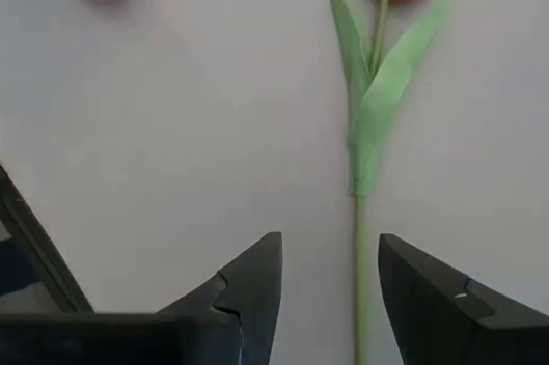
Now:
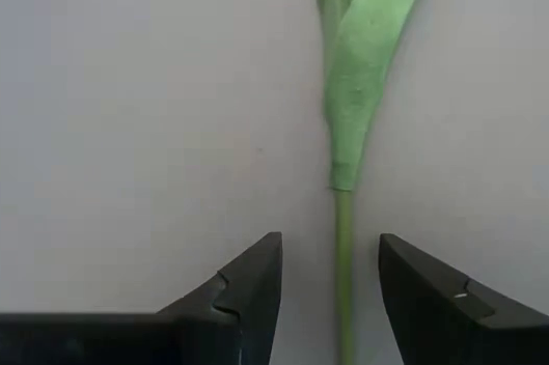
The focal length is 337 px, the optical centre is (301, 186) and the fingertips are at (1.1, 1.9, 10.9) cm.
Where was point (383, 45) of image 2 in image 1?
[393, 104]
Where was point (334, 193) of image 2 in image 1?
[354, 198]
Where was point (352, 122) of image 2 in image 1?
[369, 153]
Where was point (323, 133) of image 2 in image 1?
[345, 155]
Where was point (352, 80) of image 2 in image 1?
[371, 126]
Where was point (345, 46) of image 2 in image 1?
[367, 105]
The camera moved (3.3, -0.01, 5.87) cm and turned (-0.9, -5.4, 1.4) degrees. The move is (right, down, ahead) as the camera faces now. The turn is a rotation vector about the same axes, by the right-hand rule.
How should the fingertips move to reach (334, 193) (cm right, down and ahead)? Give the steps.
In image 1: (354, 198)
Lens distortion: small
With the camera's turn undone = (354, 198) rotated by (0.9, 5.4, -1.4) degrees = (387, 191)
Shift in x = 387 - 334 = 53 px
Pixels from centre = 387 - 301 = 86 px
Depth = (focal length * move right - pixels from centre * move ahead) / shift = (337 * 3.3 - 86 * 5.87) / 53 = (1112.1 - 504.82) / 53 = 607.28 / 53 = 11.5 cm
Right of the camera = (x - centre x) * depth / focal length = (334 - 301) * 11.5 / 337 = 1.1 cm
Down from the camera = (y - centre y) * depth / focal length = (193 - 186) * 11.5 / 337 = 0.2 cm
Offset = (right, down, depth) - fingertips = (1.1, 0.2, 11.5) - (1.1, 1.9, 10.9) = (0.0, -1.7, 0.6) cm
If I closed now, would that point be between the fingertips? maybe
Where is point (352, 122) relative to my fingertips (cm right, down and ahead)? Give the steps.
In image 1: (369, 153)
Lens distortion: small
With the camera's turn undone = (369, 153) rotated by (0.9, 5.4, -1.4) degrees = (402, 145)
Shift in x = 402 - 352 = 50 px
Pixels from centre = 402 - 301 = 101 px
Depth = (focal length * move right - pixels from centre * move ahead) / shift = (337 * 3.3 - 101 * 5.87) / 50 = (1112.1 - 592.87) / 50 = 519.23 / 50 = 10.4 cm
Right of the camera = (x - centre x) * depth / focal length = (352 - 301) * 10.4 / 337 = 1.6 cm
Down from the camera = (y - centre y) * depth / focal length = (122 - 186) * 10.4 / 337 = -2.0 cm
Offset = (right, down, depth) - fingertips = (1.6, -2.0, 10.4) - (1.1, 1.9, 10.9) = (0.5, -3.9, -0.5) cm
If I closed now, would that point be between the fingertips? no
